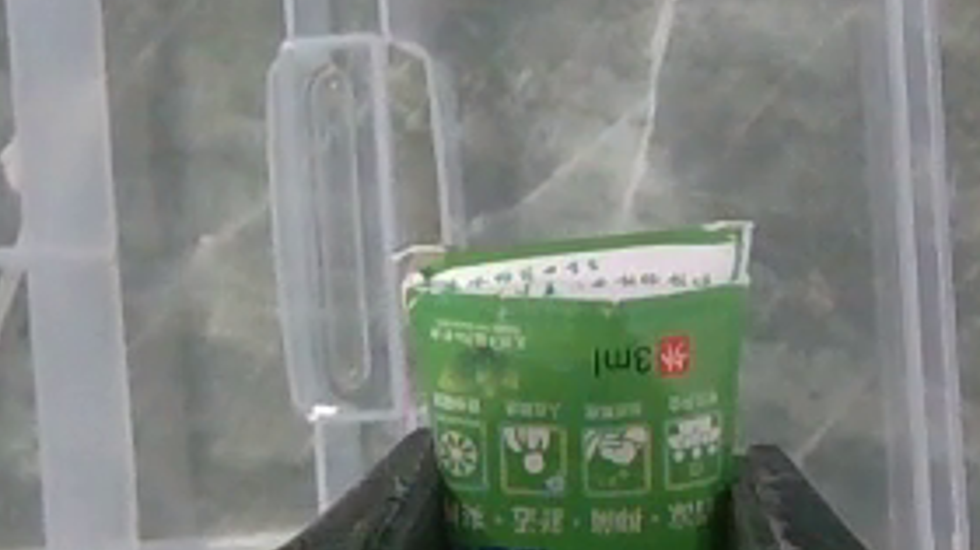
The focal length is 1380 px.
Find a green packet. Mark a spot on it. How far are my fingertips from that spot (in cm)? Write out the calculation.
Where the fingertips would meet: at (624, 454), depth ≈ 14.9 cm
Green packet: at (575, 362), depth ≈ 12.5 cm
Ahead = object depth - fingertip depth = 12.5 - 14.9 = -2.4 cm
Right of the fingertips ≈ -0.4 cm
Down from the fingertips ≈ -1.1 cm
Straight-line distance = √(ahead² + right² + down²) = √((-2.4)² + (-0.4)² + (-1.1)²) = 2.7 cm
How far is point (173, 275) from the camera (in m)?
0.21
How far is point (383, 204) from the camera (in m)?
0.20
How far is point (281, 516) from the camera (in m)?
0.21
